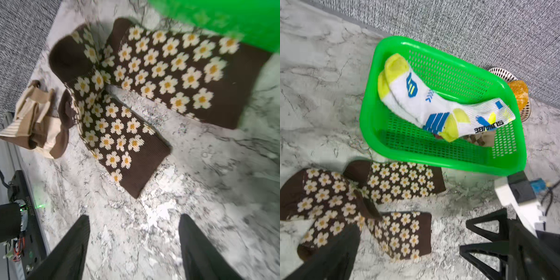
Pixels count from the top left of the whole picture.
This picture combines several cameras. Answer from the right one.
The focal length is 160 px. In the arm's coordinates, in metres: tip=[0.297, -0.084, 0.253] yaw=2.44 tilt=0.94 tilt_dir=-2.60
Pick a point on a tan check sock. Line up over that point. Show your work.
Tan check sock: pixel (479, 140)
Going straight down, the gripper lands at: (381, 219)
Offset right in the picture: about 0.241 m
Offset up in the picture: about 0.186 m
Picture right, in the arm's axes = (cos(yaw), sin(yaw)) = (cos(2.44), sin(2.44)) = (-0.764, 0.645)
Picture up, in the arm's axes = (-sin(yaw), cos(yaw)) = (-0.645, -0.764)
Move = offset right * picture right + offset up * picture up = 0.241 * (-0.764, 0.645) + 0.186 * (-0.645, -0.764) = (-0.304, 0.013) m
Goal = tip + move = (0.297, -0.084) + (-0.304, 0.013) = (-0.007, -0.071) m
Distance to move = sqrt((-0.304)^2 + 0.013^2) = 0.304 m
Lined up already (within 0.02 m)? 0.304 >= 0.02, so no
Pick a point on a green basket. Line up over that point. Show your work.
Green basket: pixel (370, 116)
Going straight down, the gripper lands at: (381, 219)
Offset right in the picture: about -0.047 m
Offset up in the picture: about 0.149 m
Picture right, in the arm's axes = (cos(yaw), sin(yaw)) = (cos(2.44), sin(2.44)) = (-0.764, 0.645)
Picture up, in the arm's axes = (-sin(yaw), cos(yaw)) = (-0.645, -0.764)
Move = offset right * picture right + offset up * picture up = -0.047 * (-0.764, 0.645) + 0.149 * (-0.645, -0.764) = (-0.060, -0.144) m
Goal = tip + move = (0.297, -0.084) + (-0.060, -0.144) = (0.237, -0.228) m
Distance to move = sqrt((-0.060)^2 + (-0.144)^2) = 0.156 m
Lined up already (within 0.02 m)? 0.156 >= 0.02, so no
